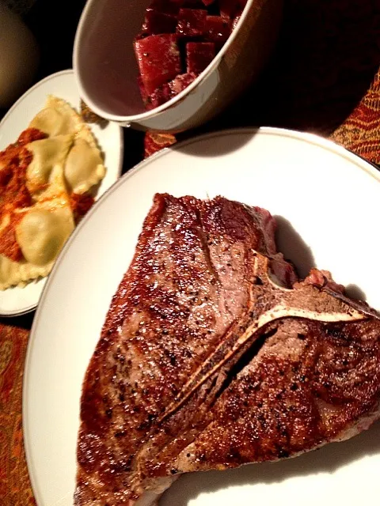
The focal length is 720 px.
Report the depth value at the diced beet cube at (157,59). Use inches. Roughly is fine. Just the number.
18
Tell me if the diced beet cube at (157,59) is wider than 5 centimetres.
No.
